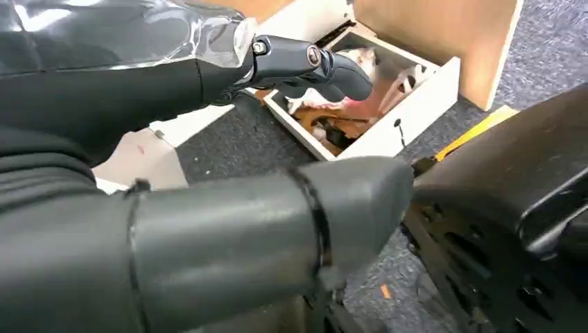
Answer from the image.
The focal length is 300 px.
Could you work out the distance between pixel (344, 119) and the open white-rimmed box located at (416, 112)? Measure in cm. Tell me briefly. (Use N/A if it's out of view.)
Answer:
That's roughly 18.9 cm.
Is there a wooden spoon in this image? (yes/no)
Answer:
no
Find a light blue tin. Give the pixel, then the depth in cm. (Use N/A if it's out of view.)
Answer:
N/A
Give a pixel on a tan panel, and its distance along the optical axis in cm. (Use N/A if it's out of view.)
Answer:
(444, 35), 70.5 cm
